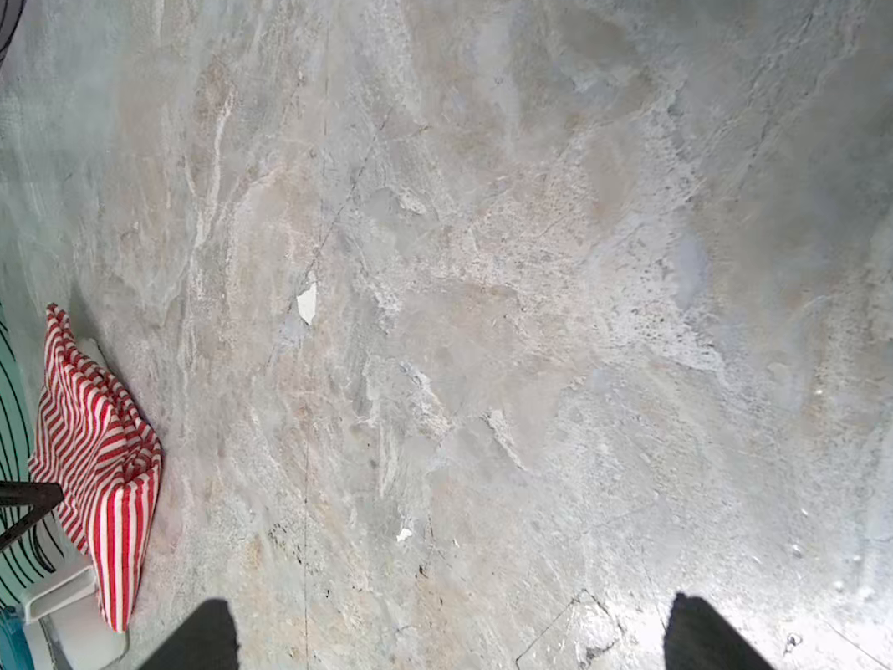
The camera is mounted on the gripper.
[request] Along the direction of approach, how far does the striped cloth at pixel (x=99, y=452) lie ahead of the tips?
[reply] Roughly 277 millimetres ahead of the tips.
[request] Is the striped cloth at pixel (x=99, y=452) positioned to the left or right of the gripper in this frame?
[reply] That's left.
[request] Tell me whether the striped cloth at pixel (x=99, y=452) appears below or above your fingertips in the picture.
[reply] The striped cloth at pixel (x=99, y=452) appears above the fingertips in the picture.
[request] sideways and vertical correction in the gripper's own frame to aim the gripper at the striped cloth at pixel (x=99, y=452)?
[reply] Go 260 millimetres to the left and 198 millimetres down.
